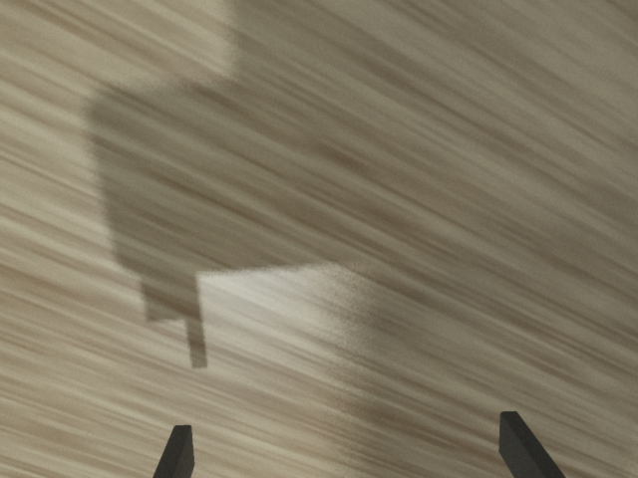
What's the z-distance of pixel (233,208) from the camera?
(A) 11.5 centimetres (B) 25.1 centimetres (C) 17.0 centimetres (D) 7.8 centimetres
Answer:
(C) 17.0 centimetres
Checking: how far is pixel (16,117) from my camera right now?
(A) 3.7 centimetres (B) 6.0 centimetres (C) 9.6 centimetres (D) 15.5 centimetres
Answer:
(D) 15.5 centimetres
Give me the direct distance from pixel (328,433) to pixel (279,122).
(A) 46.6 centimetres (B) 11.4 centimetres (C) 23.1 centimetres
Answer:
(B) 11.4 centimetres
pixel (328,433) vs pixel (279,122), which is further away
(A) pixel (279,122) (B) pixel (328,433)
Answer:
(B) pixel (328,433)
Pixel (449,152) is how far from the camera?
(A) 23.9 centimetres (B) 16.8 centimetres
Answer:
(B) 16.8 centimetres
